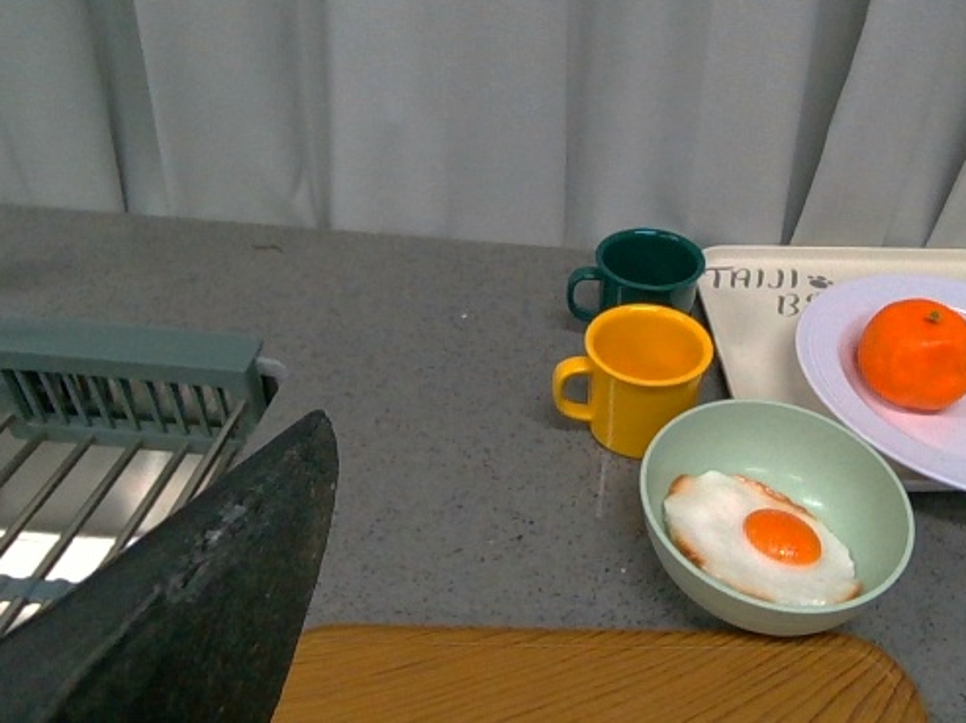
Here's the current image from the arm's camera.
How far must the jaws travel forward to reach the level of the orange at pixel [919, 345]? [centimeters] About 33.3 cm.
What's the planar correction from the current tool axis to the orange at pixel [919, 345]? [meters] Shift 0.202 m to the right and 0.206 m down.
